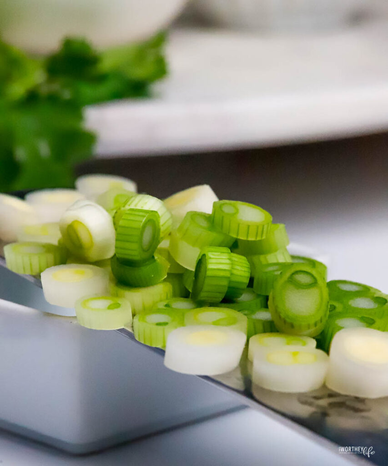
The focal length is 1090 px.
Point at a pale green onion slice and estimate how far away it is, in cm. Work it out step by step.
Location: (204, 349)
Edge pixels: (165, 353), (244, 346)
Span in the image = sqrt((244 - 165)^2 + (353 - 346)^2) = 79 px
Actual span: about 1.2 cm
Depth = focal length * actual span / span in the image = 1090 * 1.2 / 79 = 16.6 cm
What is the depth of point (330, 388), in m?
0.162
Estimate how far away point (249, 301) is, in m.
0.187
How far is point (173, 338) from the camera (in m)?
0.169
